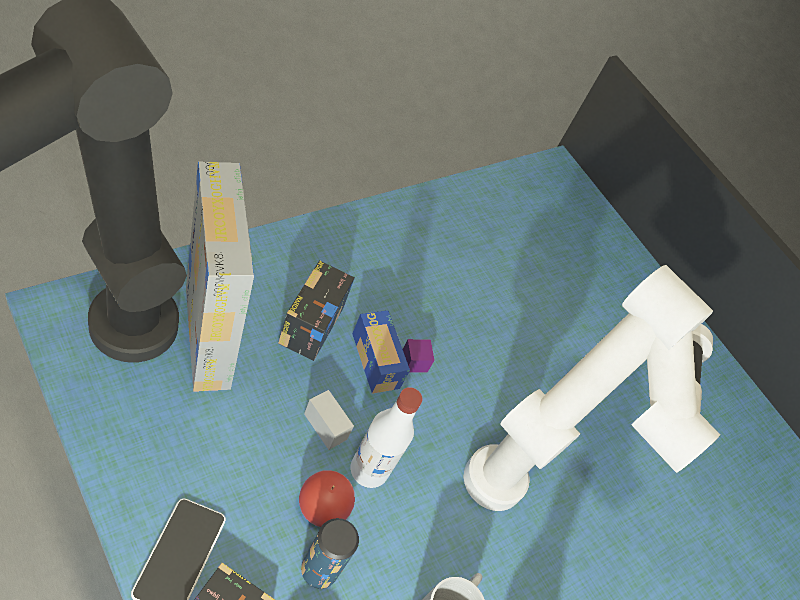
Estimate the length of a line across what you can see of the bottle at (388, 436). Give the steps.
True size ≈ 5.6 cm
Edges: (370, 427), (406, 446)
Size in pixels = √((406 - 370)² + (446 - 427)²) = 41 px
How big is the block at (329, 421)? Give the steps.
True size ≈ 7.7 cm
Edges: (313, 398), (343, 441)
Size in pixels = √((343 - 313)² + (441 - 398)²) = 52 px
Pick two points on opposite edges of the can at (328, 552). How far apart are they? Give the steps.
True size ≈ 4.9 cm
Edges: (312, 544), (346, 562)
Size in pixels = √((346 - 312)² + (562 - 544)²) = 38 px
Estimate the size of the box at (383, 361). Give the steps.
True size ≈ 13.0 cm
Edges: (368, 313), (393, 389)
Size in pixels = √((393 - 368)² + (389 - 313)²) = 80 px
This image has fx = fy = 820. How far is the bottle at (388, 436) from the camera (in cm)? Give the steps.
Depth = focal length × true size / size in pixels = 820 × 5.6 / 41 = 112.0 cm
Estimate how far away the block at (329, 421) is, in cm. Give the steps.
Depth = focal length × true size / size in pixels = 820 × 7.7 / 52 = 121.4 cm
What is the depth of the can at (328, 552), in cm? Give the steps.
Depth = focal length × true size / size in pixels = 820 × 4.9 / 38 = 105.7 cm
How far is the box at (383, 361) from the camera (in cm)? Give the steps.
Depth = focal length × true size / size in pixels = 820 × 13.0 / 80 = 133.2 cm
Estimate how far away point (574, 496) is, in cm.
130.9
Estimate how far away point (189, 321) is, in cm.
128.1
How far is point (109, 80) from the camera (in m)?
0.789
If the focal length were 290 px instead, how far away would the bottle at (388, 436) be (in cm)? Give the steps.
Depth = focal length × true size / size in pixels = 290 × 5.6 / 41 = 39.6 cm
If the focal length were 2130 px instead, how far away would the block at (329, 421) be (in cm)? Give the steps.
Depth = focal length × true size / size in pixels = 2130 × 7.7 / 52 = 315.4 cm
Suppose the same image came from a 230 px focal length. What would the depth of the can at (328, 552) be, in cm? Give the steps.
Depth = focal length × true size / size in pixels = 230 × 4.9 / 38 = 29.7 cm
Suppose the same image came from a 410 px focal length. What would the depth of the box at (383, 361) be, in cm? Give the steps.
Depth = focal length × true size / size in pixels = 410 × 13.0 / 80 = 66.6 cm
